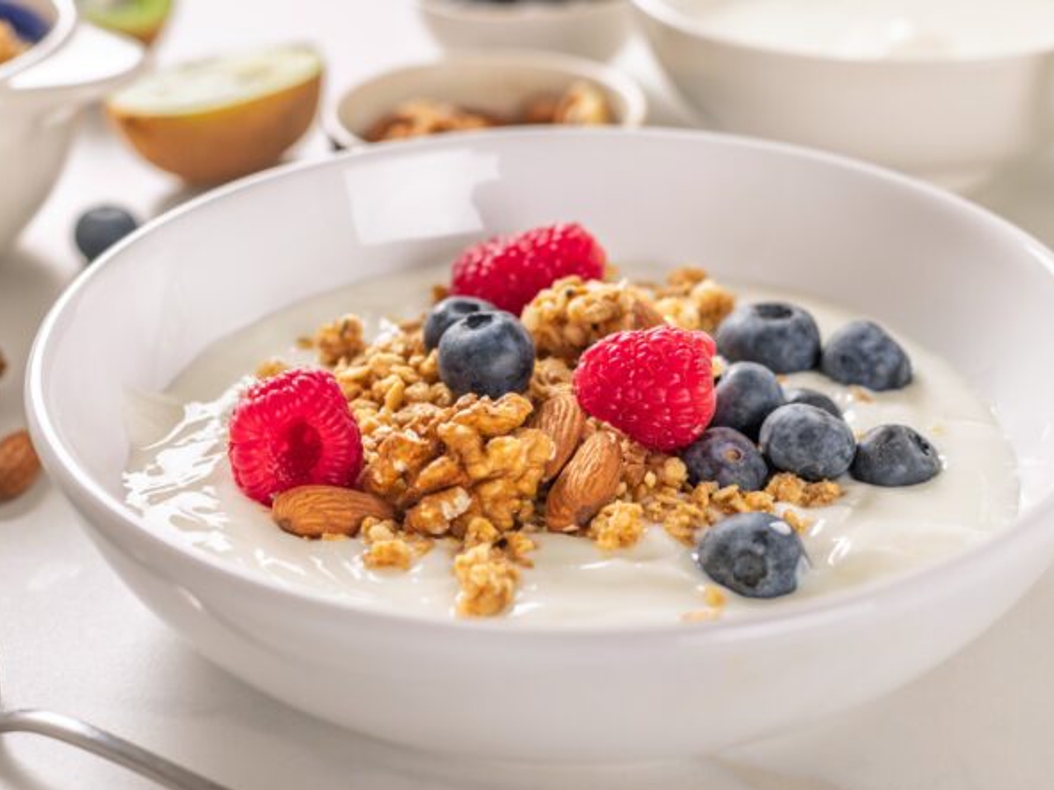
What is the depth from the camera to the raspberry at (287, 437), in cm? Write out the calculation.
Edges: (271, 376), (271, 506)
Real size across the view ~ 2.2 cm
Size in pixels = 506 - 376 = 130 px
Focal length ~ 2250 px
Distance from the camera = focal length * real size / size in pixels = 2250 * 2.2 / 130 = 38.1 cm
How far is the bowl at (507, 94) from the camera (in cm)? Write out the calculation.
Edges: (325, 121), (645, 96)
Real size across the view ~ 8.1 cm
Size in pixels = sqrt((645 - 325)**2 + (121 - 96)**2) = 321 px
Distance from the camera = focal length * real size / size in pixels = 2250 * 8.1 / 321 = 56.8 cm
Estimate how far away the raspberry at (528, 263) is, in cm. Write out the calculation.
Edges: (454, 294), (600, 243)
Real size across the view ~ 3.0 cm
Size in pixels = sqrt((600 - 454)**2 + (294 - 243)**2) = 155 px
Distance from the camera = focal length * real size / size in pixels = 2250 * 3.0 / 155 = 43.5 cm
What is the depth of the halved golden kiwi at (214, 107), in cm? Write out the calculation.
Edges: (110, 119), (324, 61)
Real size across the view ~ 5.4 cm
Size in pixels = sqrt((324 - 110)**2 + (119 - 61)**2) = 222 px
Distance from the camera = focal length * real size / size in pixels = 2250 * 5.4 / 222 = 54.7 cm
